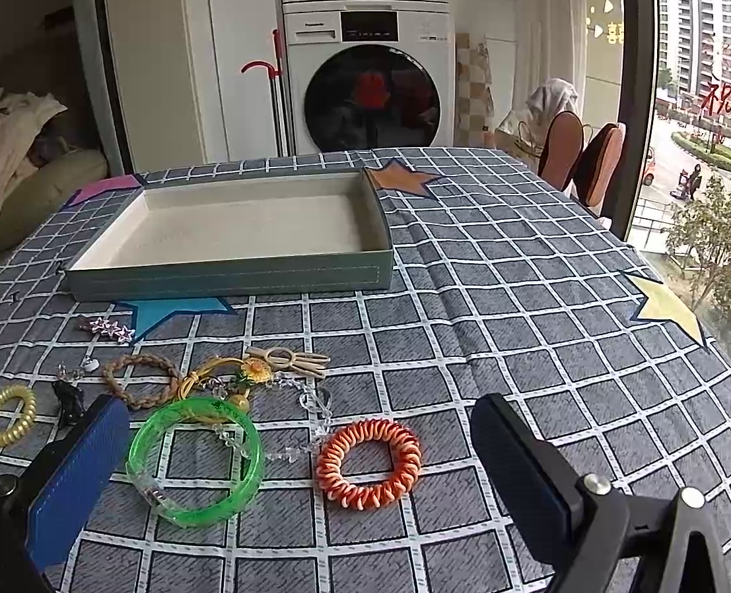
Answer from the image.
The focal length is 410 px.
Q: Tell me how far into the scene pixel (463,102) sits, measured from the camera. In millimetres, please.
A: Close to 1413 mm.
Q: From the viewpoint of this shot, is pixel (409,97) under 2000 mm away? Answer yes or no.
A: yes
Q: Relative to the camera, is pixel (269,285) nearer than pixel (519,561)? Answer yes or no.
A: no
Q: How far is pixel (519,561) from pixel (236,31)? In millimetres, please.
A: I get 1552 mm.
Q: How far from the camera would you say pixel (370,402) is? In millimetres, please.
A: The camera is 239 mm from pixel (370,402).
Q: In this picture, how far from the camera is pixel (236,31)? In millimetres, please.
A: I'd estimate 1165 mm.
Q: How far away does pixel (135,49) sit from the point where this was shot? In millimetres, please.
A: Estimated at 899 mm.
